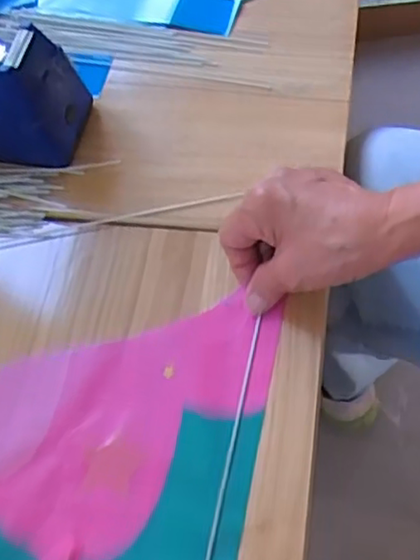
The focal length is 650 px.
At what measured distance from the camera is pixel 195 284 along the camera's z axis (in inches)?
18.51

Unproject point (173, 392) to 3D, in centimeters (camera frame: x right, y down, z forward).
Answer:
(-2.2, 7.0, 42.3)

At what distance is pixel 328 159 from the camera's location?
0.473m

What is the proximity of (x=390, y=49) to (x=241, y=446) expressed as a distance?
0.890 meters

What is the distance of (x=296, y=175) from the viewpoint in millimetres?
387

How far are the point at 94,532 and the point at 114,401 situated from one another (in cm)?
7.6

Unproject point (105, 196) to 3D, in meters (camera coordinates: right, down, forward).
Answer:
(-0.078, -0.063, 0.492)

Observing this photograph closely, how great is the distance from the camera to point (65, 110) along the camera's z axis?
19.11 inches

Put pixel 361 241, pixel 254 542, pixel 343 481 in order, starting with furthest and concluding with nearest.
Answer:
pixel 343 481 > pixel 254 542 > pixel 361 241

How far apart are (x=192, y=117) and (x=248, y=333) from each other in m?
0.181

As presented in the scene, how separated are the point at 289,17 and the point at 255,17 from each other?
30 mm

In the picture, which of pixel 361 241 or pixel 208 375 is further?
pixel 208 375

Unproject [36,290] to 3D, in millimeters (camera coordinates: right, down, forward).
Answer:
(-124, 7, 484)

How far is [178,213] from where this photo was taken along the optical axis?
0.473 meters

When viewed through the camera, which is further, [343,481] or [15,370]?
[343,481]

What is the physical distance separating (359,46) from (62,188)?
30.25 inches

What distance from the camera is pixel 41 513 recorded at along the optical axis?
16.04 inches

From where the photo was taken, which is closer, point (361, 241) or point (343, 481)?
point (361, 241)

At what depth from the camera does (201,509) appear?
0.402m

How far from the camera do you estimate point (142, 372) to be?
42.9 centimetres

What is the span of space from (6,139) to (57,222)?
0.069 m

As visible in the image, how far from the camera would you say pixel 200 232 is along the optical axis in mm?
467

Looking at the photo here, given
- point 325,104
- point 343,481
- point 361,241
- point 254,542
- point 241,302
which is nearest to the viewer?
point 361,241
